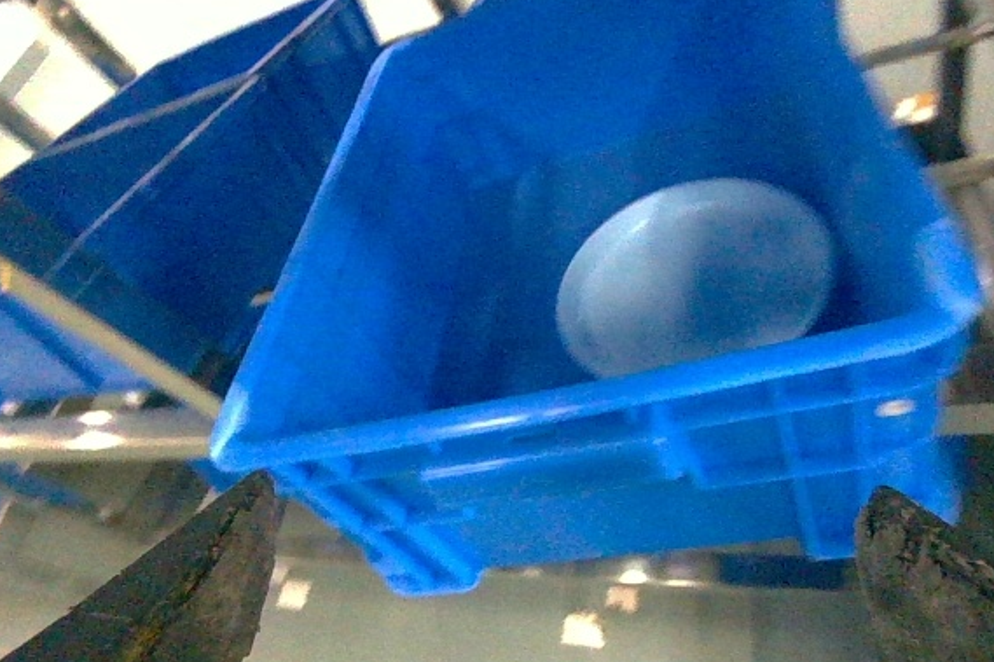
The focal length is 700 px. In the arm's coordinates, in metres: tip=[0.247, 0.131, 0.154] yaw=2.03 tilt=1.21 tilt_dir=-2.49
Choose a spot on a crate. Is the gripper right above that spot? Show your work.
Crate: pixel (411, 399)
Going straight down, the gripper lands: below the picture
Error right in the picture ≈ -0.220 m
Error up in the picture ≈ 0.218 m
Picture right, in the arm's axes = (cos(yaw), sin(yaw)) = (cos(2.03), sin(2.03)) = (-0.443, 0.896)
Picture up, in the arm's axes = (-sin(yaw), cos(yaw)) = (-0.896, -0.443)
Move = error right × picture right + error up × picture up = -0.220 × (-0.443, 0.896) + 0.218 × (-0.896, -0.443) = (-0.098, -0.294) m
Goal = tip + move = (0.247, 0.131) + (-0.098, -0.294) = (0.149, -0.163) m
Distance to move = √((-0.098)² + (-0.294)²) = 0.310 m
Lined up (within 0.02 m)? 0.310 ≥ 0.02, so no
